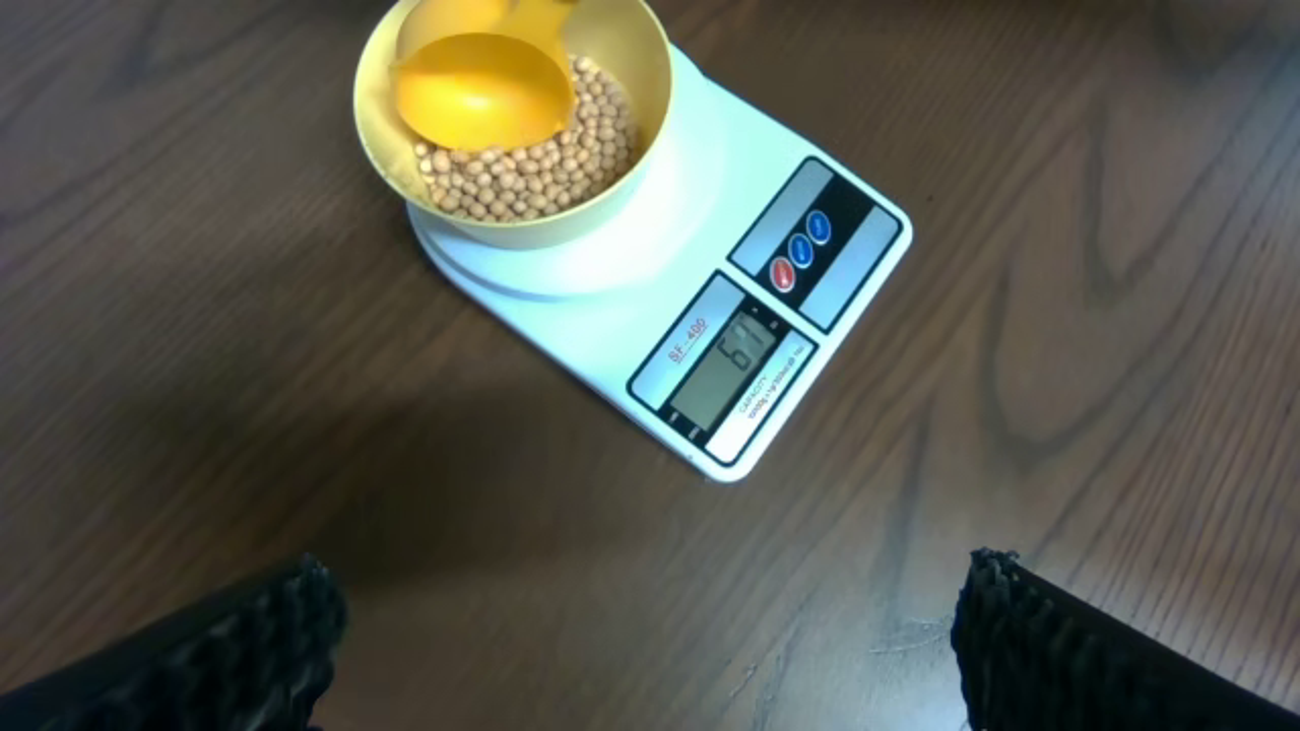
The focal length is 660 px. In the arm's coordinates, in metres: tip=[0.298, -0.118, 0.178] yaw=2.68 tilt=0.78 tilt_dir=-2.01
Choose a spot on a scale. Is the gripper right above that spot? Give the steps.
Scale: at (691, 224)
Where the gripper would land: (661, 592)
Error right in the image ≈ 0.012 m
Error up in the image ≈ 0.152 m
Image right, in the arm's axes = (cos(yaw), sin(yaw)) = (cos(2.68), sin(2.68)) = (-0.895, 0.445)
Image up, in the arm's axes = (-sin(yaw), cos(yaw)) = (-0.445, -0.895)
Move = error right * image right + error up * image up = 0.012 * (-0.895, 0.445) + 0.152 * (-0.445, -0.895) = (-0.078, -0.131) m
Target = tip + move = (0.298, -0.118) + (-0.078, -0.131) = (0.220, -0.249) m
Length of the move = sqrt((-0.078)^2 + (-0.131)^2) = 0.152 m
Lined up (within 0.02 m)? 0.152 >= 0.02, so no
